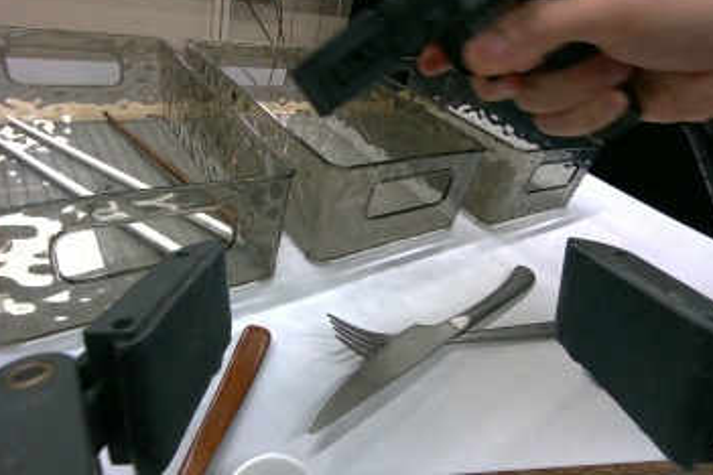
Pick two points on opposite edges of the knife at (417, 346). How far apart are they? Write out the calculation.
Physical size ≈ 1.8 cm
Edges: (406, 331), (425, 358)
Apparent size = sqrt((425 - 406)^2 + (358 - 331)^2) = 33 px
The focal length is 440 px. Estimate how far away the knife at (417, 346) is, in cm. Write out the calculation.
Depth = focal length * physical size / apparent size = 440 * 1.8 / 33 = 24.0 cm
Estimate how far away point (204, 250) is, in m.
0.08
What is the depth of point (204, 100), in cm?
33.3
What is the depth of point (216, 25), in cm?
115.2
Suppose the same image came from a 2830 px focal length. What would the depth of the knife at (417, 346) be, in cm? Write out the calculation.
Depth = focal length * physical size / apparent size = 2830 * 1.8 / 33 = 154.4 cm
